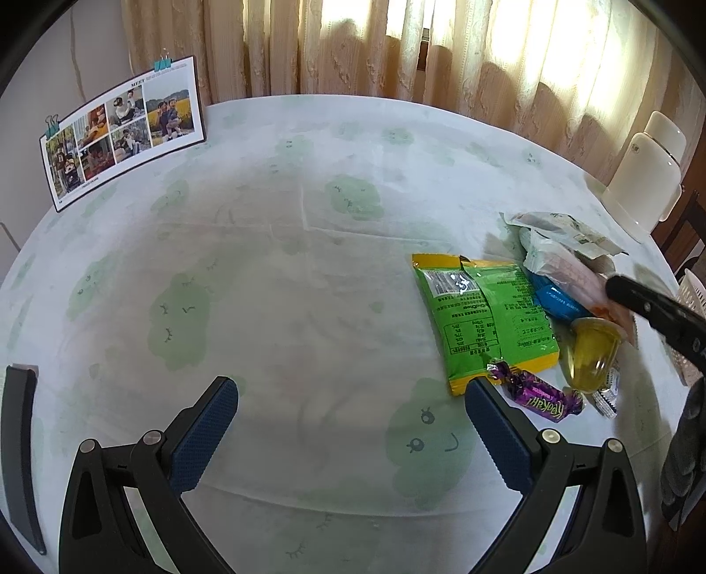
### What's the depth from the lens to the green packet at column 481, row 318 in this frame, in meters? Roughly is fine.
About 0.14 m from the camera.

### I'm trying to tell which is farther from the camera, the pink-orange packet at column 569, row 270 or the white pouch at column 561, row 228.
The white pouch, by depth.

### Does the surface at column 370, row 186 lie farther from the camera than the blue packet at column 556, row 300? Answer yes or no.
yes

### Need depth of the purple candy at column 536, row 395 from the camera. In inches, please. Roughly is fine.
4 in from the camera.

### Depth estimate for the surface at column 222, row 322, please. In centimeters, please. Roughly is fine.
About 14 cm from the camera.

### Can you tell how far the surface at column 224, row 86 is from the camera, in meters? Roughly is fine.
0.61 m, roughly.

